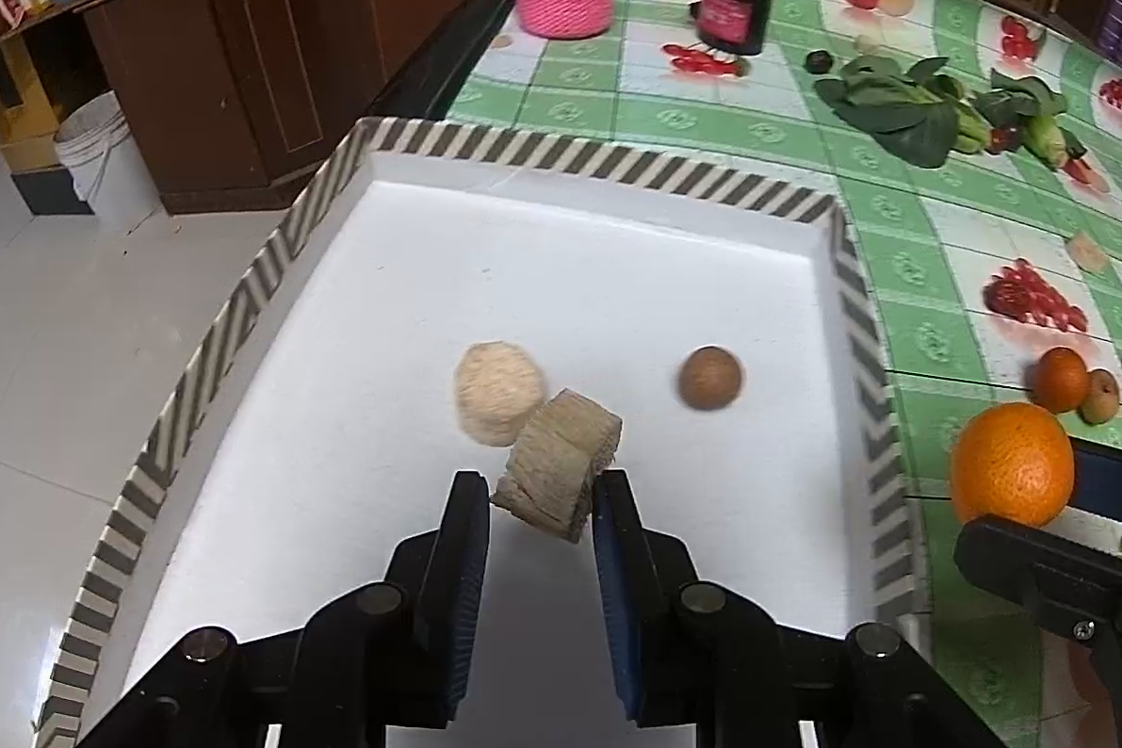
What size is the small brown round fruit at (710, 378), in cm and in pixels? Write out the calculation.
Physical span ≈ 2.2 cm
Opposite edges: (710, 346), (710, 409)
Span in the image = 409 - 346 = 63 px
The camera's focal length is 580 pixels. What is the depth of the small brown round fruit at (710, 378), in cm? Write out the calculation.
Depth = focal length * physical span / span in the image = 580 * 2.2 / 63 = 20.3 cm
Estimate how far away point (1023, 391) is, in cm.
20.7
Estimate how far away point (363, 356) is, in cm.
20.9
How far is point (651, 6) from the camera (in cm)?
46.8
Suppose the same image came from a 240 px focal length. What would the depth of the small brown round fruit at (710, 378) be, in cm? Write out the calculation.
Depth = focal length * physical span / span in the image = 240 * 2.2 / 63 = 8.4 cm
